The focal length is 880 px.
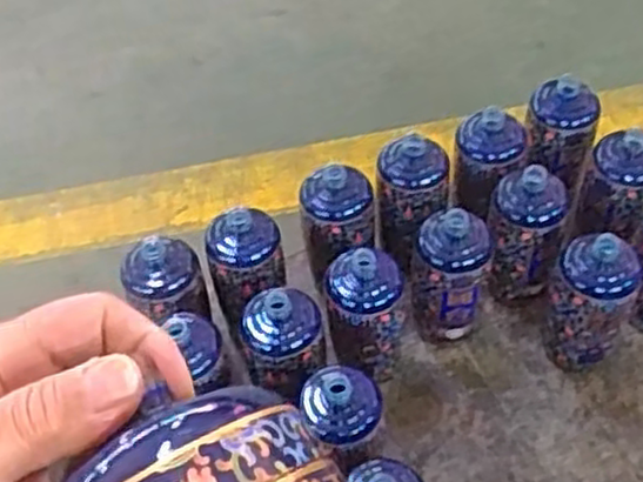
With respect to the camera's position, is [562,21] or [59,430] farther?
[562,21]

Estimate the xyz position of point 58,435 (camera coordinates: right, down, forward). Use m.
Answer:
(-0.073, 0.054, 0.241)

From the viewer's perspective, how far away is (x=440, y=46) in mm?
1521

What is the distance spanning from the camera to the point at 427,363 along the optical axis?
3.284ft

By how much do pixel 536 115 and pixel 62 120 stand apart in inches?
31.32

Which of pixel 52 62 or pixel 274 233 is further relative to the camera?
pixel 52 62

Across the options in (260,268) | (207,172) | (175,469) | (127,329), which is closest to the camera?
(175,469)

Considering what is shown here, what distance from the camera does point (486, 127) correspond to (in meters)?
1.001

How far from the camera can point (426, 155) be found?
0.982m

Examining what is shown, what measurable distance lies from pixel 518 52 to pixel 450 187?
626mm

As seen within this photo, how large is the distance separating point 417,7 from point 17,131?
72.2cm

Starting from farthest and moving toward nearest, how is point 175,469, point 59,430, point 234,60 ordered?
1. point 234,60
2. point 59,430
3. point 175,469

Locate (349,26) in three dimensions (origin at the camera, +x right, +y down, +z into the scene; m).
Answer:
(0.049, -0.376, 1.534)

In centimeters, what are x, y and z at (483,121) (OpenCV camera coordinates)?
(18.6, -13.6, 100.2)

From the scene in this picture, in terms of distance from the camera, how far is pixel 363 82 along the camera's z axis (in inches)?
58.40

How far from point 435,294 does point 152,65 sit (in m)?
0.762

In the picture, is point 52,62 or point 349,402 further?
point 52,62

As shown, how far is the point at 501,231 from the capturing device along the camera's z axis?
937mm

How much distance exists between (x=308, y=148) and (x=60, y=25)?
587mm

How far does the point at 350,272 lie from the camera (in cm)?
87.9

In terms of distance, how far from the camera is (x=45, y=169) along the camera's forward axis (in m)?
1.421

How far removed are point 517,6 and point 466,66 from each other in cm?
17.3

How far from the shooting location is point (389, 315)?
88.1 cm
